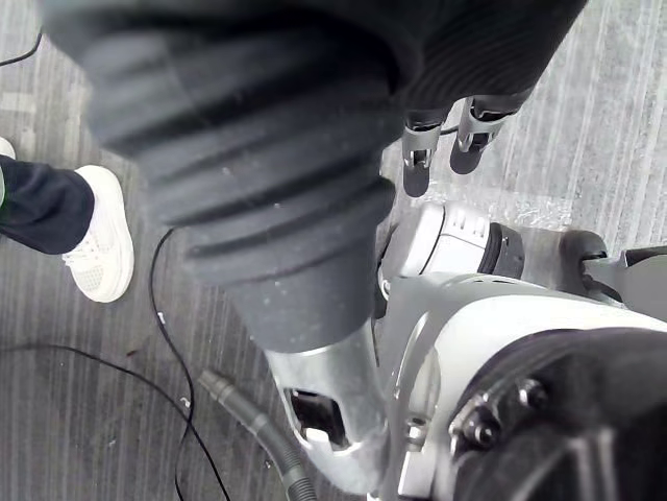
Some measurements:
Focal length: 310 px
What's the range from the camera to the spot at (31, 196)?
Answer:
565 millimetres
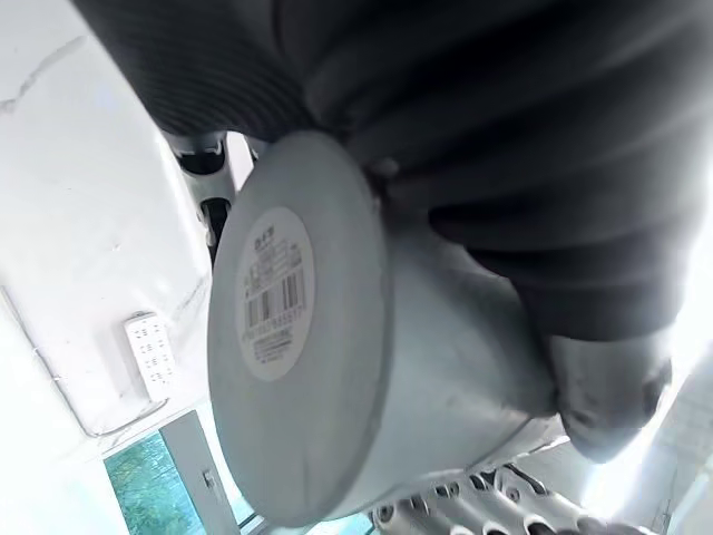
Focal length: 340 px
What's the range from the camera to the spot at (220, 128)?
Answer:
92 millimetres
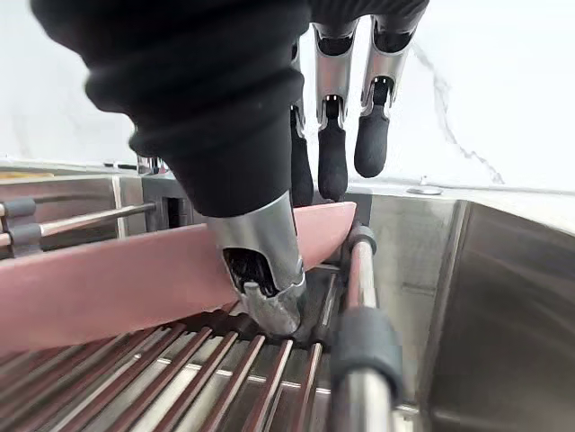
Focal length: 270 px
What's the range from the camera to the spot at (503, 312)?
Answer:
117 millimetres
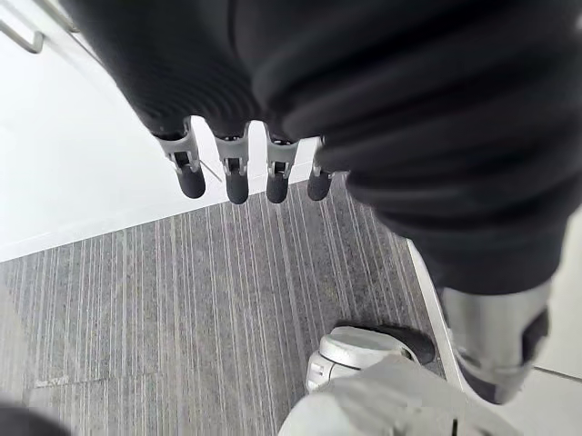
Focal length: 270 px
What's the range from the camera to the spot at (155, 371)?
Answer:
642 millimetres
